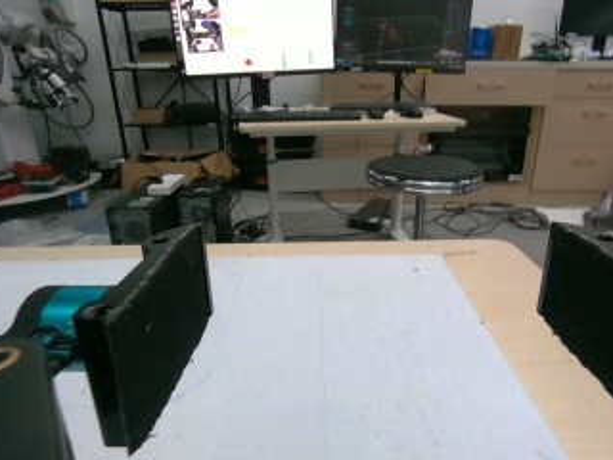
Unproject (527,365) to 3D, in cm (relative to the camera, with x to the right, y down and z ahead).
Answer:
(15.9, 9.7, 28.7)

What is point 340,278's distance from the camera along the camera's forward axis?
1.263ft

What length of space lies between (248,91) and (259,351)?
306.0 centimetres

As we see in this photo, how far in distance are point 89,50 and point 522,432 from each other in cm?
352.5

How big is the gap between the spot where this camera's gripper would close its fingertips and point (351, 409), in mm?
159

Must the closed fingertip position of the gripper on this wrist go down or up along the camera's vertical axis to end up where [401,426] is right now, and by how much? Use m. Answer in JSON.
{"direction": "down", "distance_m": 0.100}

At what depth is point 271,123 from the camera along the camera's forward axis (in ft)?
4.640

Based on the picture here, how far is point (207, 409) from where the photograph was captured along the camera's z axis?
0.796 feet

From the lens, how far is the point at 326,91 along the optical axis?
241.5cm

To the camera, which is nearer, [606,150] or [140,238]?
[140,238]

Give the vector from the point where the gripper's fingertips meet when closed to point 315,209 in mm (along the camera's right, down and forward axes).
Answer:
(41, -131, 2436)

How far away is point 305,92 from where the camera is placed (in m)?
2.882

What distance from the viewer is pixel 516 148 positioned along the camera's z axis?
2.511m

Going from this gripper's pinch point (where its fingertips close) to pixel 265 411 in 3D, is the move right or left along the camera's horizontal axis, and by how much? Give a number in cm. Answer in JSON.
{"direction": "left", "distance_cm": 3.9}

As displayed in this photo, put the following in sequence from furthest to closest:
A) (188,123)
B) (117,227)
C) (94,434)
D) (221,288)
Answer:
1. (188,123)
2. (117,227)
3. (221,288)
4. (94,434)

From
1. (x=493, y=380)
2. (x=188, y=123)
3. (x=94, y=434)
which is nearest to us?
(x=94, y=434)

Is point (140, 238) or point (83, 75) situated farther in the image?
point (83, 75)

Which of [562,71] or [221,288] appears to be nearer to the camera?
[221,288]

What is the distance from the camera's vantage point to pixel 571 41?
92.84 inches

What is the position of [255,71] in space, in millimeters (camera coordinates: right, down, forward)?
(-196, -619, 1640)

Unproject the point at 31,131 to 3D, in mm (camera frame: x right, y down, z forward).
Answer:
(-1749, -630, 2744)

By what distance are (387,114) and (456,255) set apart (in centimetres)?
124.7

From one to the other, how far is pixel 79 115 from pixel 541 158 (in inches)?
125.12

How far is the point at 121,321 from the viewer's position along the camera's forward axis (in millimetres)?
68

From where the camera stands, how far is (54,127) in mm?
3159

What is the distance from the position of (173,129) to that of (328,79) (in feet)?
4.727

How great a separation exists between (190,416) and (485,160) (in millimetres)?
2674
